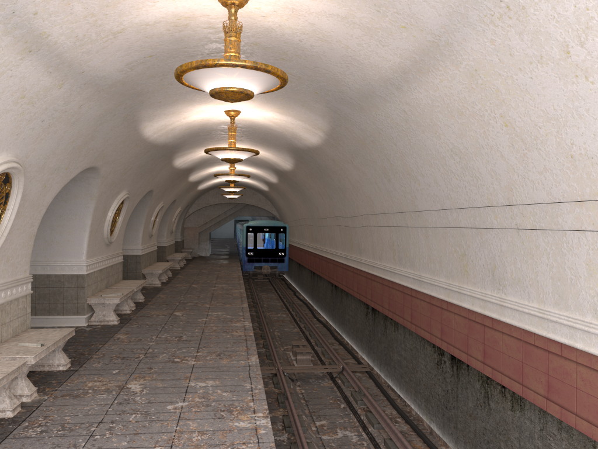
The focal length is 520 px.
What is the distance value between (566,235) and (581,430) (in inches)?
62.8

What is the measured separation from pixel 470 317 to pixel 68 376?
5060mm

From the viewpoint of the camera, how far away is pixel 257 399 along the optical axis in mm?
5817

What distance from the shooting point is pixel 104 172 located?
355 inches

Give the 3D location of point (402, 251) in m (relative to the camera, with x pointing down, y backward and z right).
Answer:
(0.44, -8.62, 1.73)

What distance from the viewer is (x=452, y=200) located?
6232 mm

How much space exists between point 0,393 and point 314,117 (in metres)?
5.74

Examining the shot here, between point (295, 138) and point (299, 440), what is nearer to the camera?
point (299, 440)

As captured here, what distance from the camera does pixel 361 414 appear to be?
820 centimetres

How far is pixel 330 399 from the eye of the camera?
921cm

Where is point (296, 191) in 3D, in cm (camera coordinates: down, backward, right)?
(-112, -1754, -9)

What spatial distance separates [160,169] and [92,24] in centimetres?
862

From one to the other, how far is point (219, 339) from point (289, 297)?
36.2ft

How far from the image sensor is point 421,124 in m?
5.84

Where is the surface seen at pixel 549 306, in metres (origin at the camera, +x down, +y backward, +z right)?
(0.73, -4.67, 2.26)

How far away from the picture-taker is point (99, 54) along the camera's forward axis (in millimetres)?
5165

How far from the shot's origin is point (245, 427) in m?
5.01

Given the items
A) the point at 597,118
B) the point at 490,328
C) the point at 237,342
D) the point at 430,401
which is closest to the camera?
the point at 597,118

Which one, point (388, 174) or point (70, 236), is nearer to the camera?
point (388, 174)

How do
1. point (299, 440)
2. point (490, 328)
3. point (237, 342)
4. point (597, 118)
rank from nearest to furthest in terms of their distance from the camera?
point (597, 118), point (490, 328), point (299, 440), point (237, 342)

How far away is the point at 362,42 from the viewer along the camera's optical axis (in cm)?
506

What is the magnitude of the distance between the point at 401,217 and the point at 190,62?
196 inches

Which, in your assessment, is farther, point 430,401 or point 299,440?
point 430,401
